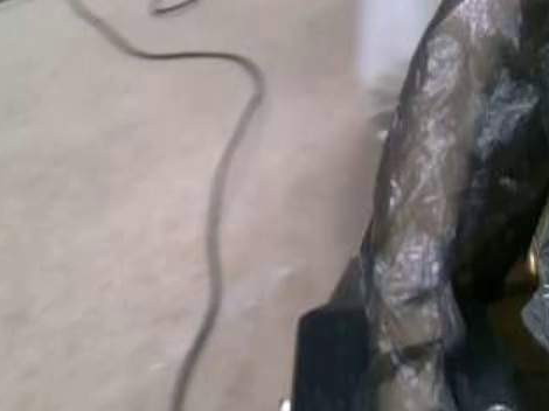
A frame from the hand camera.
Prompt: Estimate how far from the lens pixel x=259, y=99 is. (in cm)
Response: About 103.8 cm from the camera.

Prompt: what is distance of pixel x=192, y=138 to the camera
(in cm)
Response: Approximately 96.9 cm.

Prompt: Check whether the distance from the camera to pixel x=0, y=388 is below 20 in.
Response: no

